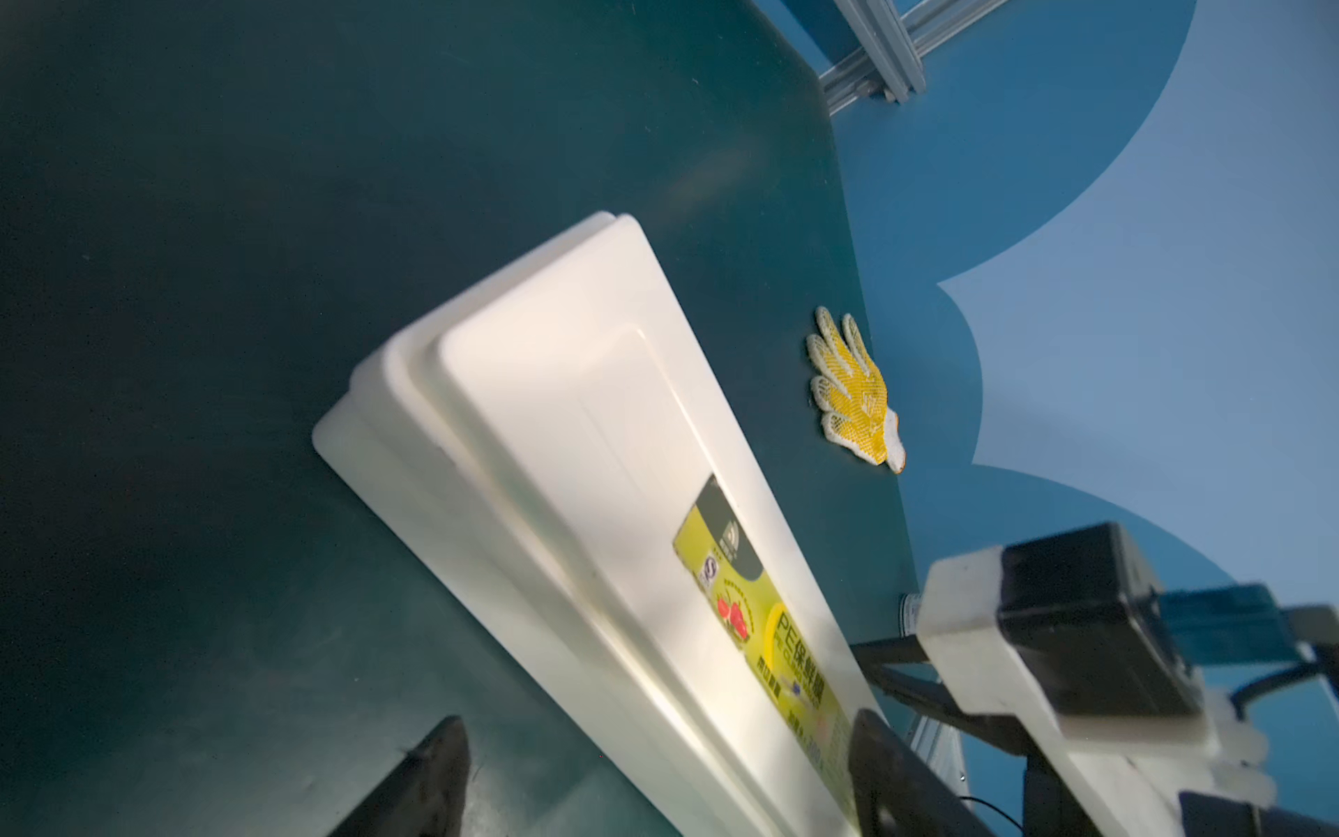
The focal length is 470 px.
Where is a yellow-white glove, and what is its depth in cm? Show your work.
Pixel: (848, 388)
Edges: (816, 310), (876, 465)
Span in pixels = √((876 − 816)² + (465 − 310)²) = 166 px
Actual span ≈ 16.9 cm
Depth = focal length × actual span / span in pixels = 470 × 16.9 / 166 = 47.8 cm
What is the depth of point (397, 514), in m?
0.146
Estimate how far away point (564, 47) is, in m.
0.247
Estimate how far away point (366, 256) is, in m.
0.162
